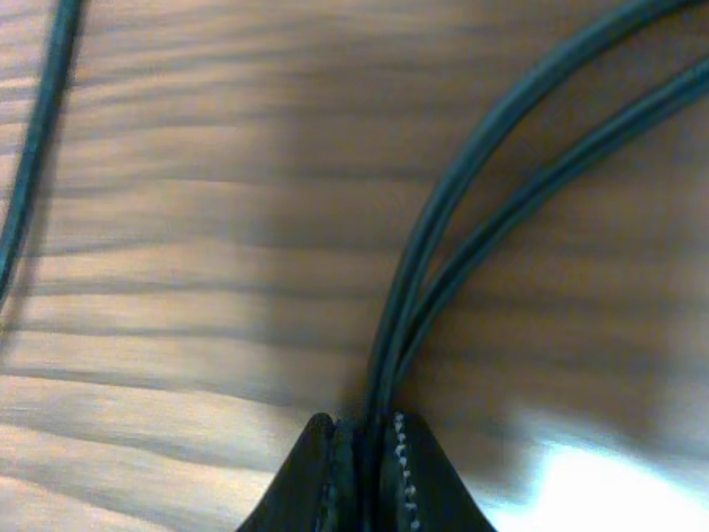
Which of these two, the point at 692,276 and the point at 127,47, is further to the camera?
the point at 127,47

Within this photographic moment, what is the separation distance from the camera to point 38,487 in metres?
0.13

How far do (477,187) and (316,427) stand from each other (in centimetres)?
4.9

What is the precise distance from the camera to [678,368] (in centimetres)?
8.3

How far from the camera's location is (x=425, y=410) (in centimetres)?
9.6

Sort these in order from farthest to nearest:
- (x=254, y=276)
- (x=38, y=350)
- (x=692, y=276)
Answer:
(x=38, y=350), (x=254, y=276), (x=692, y=276)

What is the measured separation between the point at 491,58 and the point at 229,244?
2.37 inches

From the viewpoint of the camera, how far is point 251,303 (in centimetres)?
10.5

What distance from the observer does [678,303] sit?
0.268ft

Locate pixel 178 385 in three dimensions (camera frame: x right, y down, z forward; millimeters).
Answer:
(-39, 26, 113)

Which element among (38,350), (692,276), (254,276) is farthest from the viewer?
(38,350)

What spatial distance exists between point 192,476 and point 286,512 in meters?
0.06

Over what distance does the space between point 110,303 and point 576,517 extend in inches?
4.14

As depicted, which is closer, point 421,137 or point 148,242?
point 421,137

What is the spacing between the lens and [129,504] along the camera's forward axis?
12.3 cm

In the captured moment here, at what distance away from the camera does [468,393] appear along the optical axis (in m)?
0.09

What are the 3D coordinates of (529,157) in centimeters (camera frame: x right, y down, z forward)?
(2.9, -1.8, 8.4)

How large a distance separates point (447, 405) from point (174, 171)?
0.07m

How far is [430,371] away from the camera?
0.09 metres

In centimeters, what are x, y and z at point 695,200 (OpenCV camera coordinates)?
(5.4, -1.0, 7.9)

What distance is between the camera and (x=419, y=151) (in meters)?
0.09

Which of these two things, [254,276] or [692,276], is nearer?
[692,276]

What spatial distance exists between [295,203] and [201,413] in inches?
2.04
